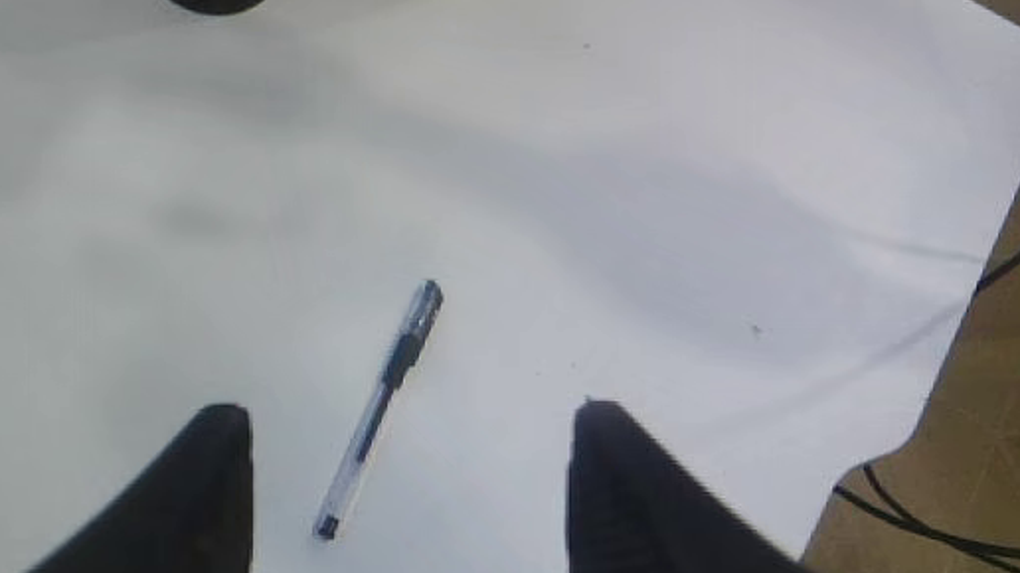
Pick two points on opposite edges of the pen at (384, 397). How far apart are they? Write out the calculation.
Actual size ≈ 15.0 cm
Endpoints: (321, 538), (435, 284)
Apparent size = √((435 − 321)² + (538 − 284)²) = 278 px
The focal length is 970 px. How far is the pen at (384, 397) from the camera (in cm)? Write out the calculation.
Depth = focal length × actual size / apparent size = 970 × 15.0 / 278 = 52.3 cm
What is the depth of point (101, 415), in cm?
47.0
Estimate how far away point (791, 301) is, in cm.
57.7
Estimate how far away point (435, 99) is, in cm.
61.8
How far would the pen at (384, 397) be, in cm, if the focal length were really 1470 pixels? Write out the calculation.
Depth = focal length × actual size / apparent size = 1470 × 15.0 / 278 = 79.3 cm
